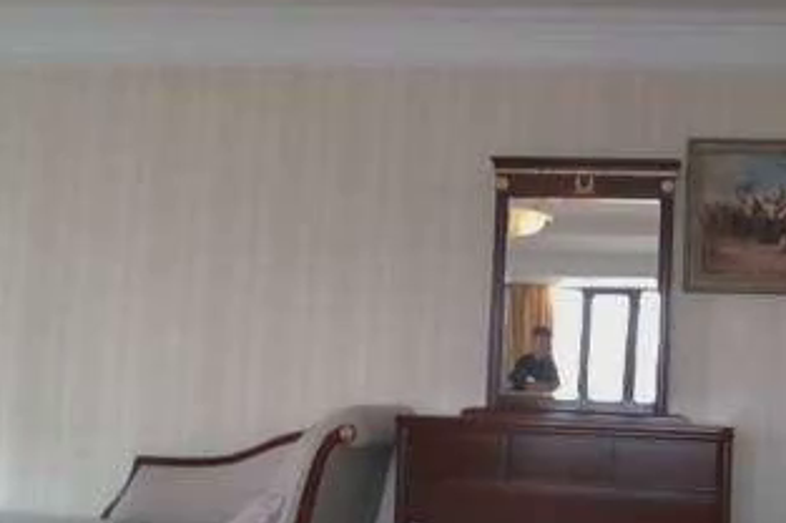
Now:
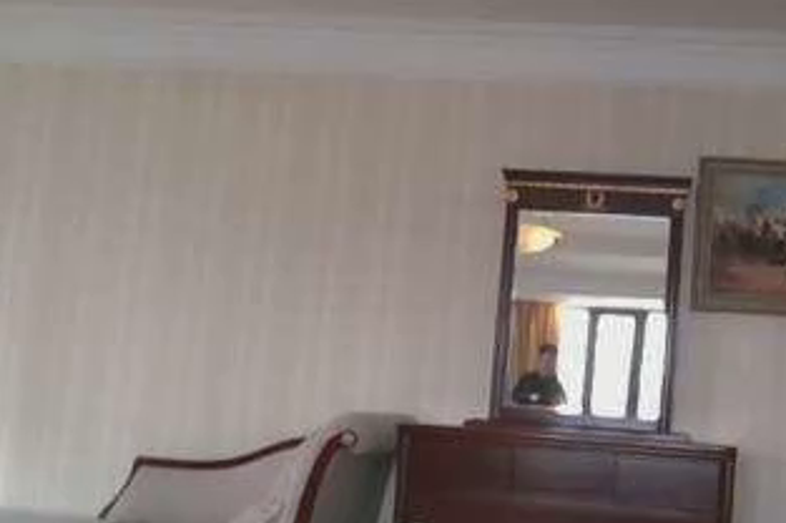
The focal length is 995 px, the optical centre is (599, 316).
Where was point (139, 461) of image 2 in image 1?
[139, 460]
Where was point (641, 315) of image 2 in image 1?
[634, 294]
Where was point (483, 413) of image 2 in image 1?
[480, 401]
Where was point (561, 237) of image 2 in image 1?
[551, 220]
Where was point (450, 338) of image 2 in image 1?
[445, 327]
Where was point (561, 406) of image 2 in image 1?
[557, 390]
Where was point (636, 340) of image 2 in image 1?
[630, 320]
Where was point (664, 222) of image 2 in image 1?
[654, 203]
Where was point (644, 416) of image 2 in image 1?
[640, 398]
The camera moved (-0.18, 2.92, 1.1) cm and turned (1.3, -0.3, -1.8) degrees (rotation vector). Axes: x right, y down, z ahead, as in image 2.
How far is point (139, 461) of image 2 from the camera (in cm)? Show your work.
Match in image 1: (139, 460)
Lens distortion: small
Without the rotation = (139, 460) rotated by (-1.3, 0.3, 1.8) degrees = (139, 468)
Disparity in y = 468 - 461 = 7 px, too small to triangulate
Depth by eye ~ 392.8 cm
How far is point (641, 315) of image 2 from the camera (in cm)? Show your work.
Match in image 1: (634, 294)
Lens distortion: small
Without the rotation = (634, 294) rotated by (-1.3, 0.3, 1.8) degrees = (640, 318)
Disparity in y = 318 - 315 = 3 px, too small to triangulate
Depth by eye ~ 387.8 cm
